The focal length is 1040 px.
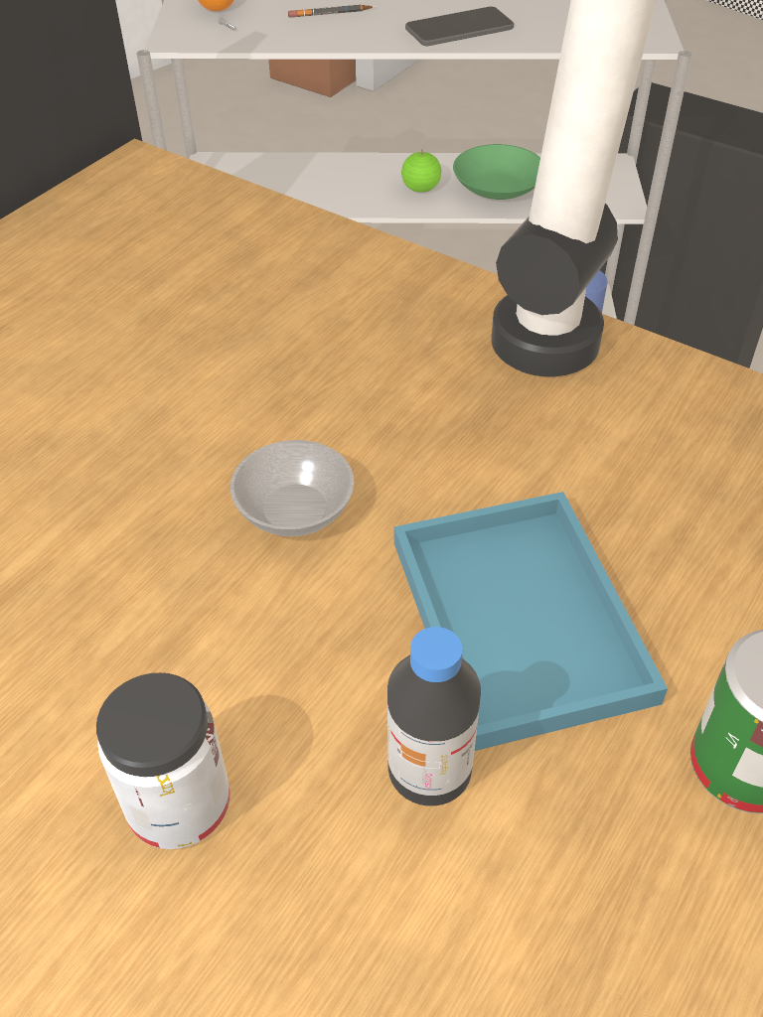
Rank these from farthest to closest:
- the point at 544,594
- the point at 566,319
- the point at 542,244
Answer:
1. the point at 566,319
2. the point at 542,244
3. the point at 544,594

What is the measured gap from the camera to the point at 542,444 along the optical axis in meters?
0.91

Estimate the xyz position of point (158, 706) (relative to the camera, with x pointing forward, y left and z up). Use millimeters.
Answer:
(612, 131, -117)

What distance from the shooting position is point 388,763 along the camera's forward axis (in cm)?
68.8

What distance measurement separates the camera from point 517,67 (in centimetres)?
330.2

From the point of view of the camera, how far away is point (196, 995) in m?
0.61

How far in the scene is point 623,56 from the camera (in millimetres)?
762

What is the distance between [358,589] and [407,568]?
42 millimetres

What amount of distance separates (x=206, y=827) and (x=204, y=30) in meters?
1.31

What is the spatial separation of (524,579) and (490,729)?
148 mm

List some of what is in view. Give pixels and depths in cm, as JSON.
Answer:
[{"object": "jar", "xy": [163, 760], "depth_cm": 58.9}, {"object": "bowl", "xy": [292, 487], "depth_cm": 87.6}]

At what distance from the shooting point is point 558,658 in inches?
29.86

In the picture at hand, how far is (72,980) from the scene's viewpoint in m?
0.61

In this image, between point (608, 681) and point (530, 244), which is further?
point (530, 244)

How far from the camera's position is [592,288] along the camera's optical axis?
75.47 inches

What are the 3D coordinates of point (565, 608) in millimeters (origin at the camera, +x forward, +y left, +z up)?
(789, -140, -76)

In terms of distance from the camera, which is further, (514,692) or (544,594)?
(544,594)

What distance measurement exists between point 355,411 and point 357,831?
0.40 m
